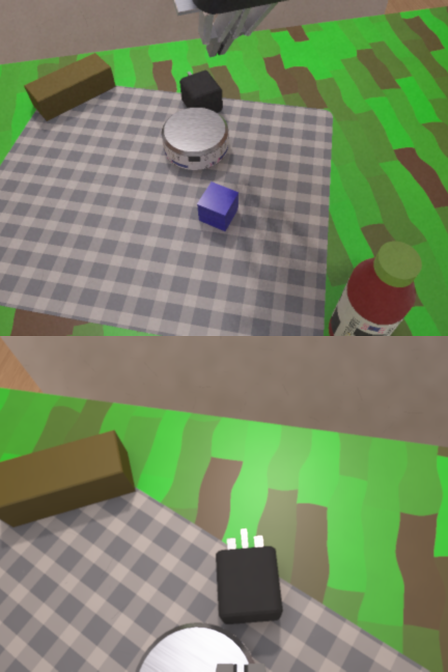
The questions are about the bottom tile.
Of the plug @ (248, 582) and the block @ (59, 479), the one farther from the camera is the block.
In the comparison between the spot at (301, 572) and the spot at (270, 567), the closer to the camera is the spot at (270, 567).
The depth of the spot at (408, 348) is 56.4 centimeters.
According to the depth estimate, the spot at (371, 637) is 27.6 centimeters from the camera.
